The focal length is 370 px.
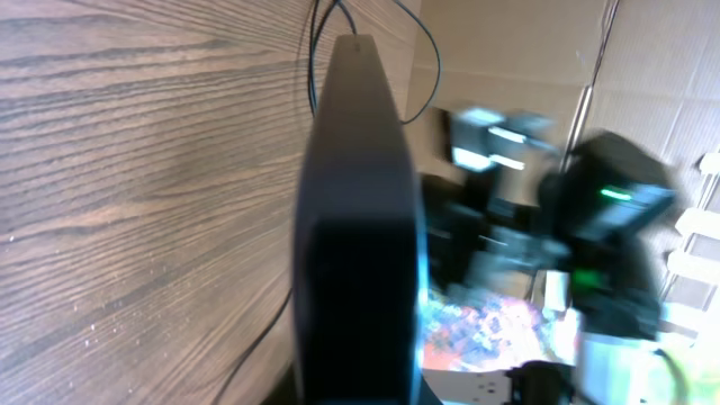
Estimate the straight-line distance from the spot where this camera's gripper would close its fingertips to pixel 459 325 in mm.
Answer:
1168

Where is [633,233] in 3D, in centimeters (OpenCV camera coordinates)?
(19.7, 2.2, 26.2)

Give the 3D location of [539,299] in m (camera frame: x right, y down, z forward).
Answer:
(0.513, 0.277, 1.046)

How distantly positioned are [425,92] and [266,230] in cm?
71.0

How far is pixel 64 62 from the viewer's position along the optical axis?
203 mm

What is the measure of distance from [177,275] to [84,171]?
0.414 ft

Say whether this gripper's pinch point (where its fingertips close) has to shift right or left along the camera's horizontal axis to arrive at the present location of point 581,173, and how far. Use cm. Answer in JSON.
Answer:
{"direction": "right", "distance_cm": 15.7}

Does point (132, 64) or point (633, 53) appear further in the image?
point (633, 53)

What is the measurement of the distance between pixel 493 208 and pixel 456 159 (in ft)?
0.143

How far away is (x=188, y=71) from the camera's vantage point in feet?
0.934

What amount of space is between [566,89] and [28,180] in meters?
1.003

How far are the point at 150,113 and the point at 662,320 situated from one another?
42.0cm

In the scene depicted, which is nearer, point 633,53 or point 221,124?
point 221,124

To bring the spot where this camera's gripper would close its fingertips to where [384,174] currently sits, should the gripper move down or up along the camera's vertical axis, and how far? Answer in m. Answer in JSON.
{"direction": "up", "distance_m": 0.038}

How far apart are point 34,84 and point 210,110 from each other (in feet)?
0.438

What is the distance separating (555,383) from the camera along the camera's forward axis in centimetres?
44.7

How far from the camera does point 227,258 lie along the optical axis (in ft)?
1.262

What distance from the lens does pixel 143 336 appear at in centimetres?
29.7

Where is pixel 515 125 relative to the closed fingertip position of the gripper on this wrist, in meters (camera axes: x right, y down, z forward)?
(0.101, -0.084, 0.140)

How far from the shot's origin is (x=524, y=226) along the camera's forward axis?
277 mm

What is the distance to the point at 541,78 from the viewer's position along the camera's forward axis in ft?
2.934

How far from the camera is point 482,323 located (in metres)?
1.132

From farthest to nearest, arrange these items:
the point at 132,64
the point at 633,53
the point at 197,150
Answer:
1. the point at 633,53
2. the point at 197,150
3. the point at 132,64

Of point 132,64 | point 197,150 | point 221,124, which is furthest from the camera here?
point 221,124

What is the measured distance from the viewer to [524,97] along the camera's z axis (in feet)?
3.011

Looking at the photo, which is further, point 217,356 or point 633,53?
point 633,53

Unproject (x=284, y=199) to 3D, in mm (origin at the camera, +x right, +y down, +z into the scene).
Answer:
(-100, -5, 475)
